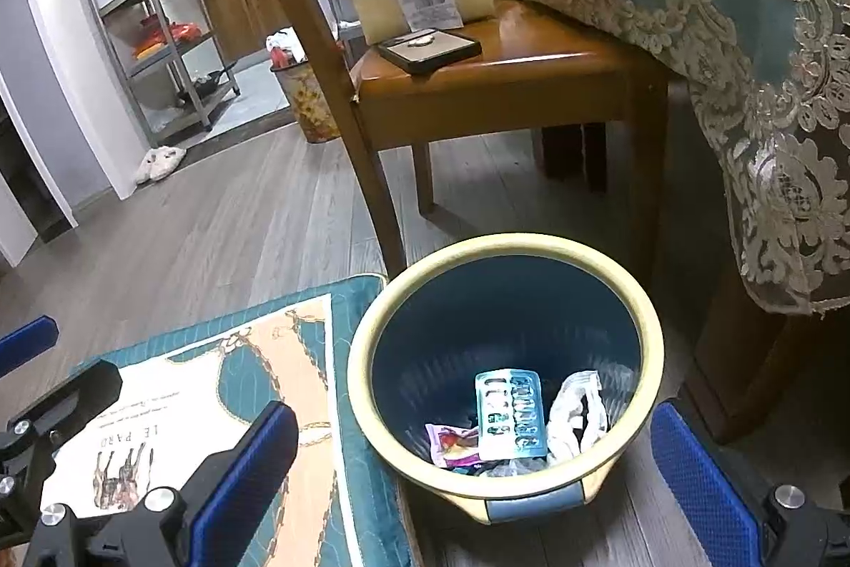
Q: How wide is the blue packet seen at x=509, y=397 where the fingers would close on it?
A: About 6.8cm
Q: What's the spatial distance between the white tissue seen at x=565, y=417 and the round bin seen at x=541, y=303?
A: About 13.5cm
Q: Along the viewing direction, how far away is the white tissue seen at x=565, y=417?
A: About 48.1cm
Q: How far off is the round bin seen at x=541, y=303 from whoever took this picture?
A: About 46.9cm
